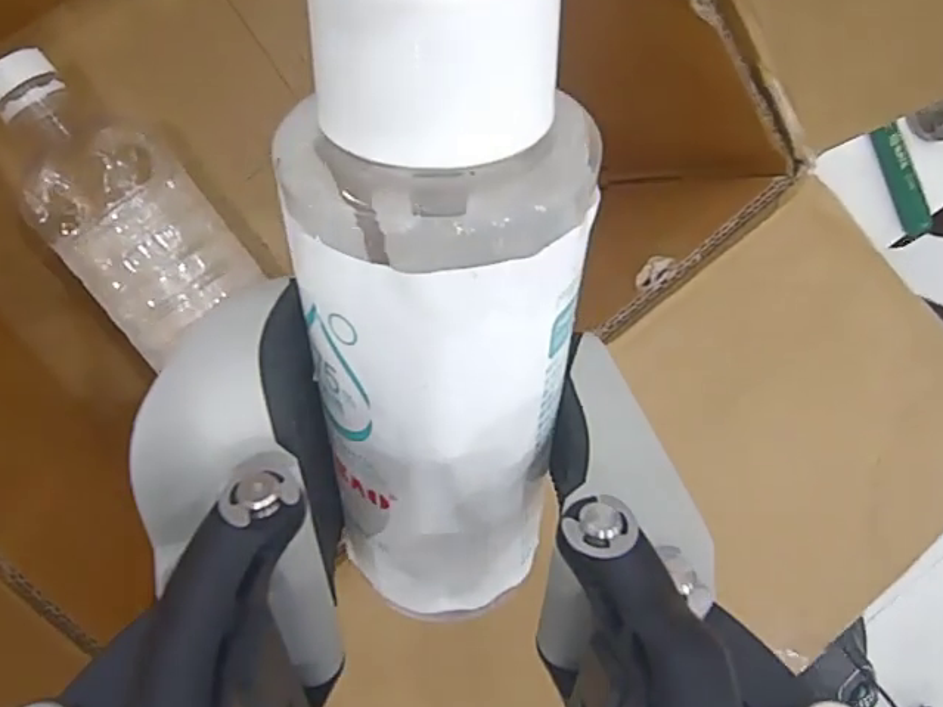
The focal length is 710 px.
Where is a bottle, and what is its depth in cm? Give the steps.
Pixel: (108, 198)
Edge pixels: (46, 241), (160, 144)
Apparent size = sqrt((160 - 46)**2 + (241 - 144)**2) = 150 px
Actual size ~ 6.5 cm
Distance = focal length * actual size / apparent size = 710 * 6.5 / 150 = 30.8 cm
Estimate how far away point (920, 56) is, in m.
0.218
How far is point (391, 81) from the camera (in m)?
0.076
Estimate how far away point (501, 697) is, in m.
0.227
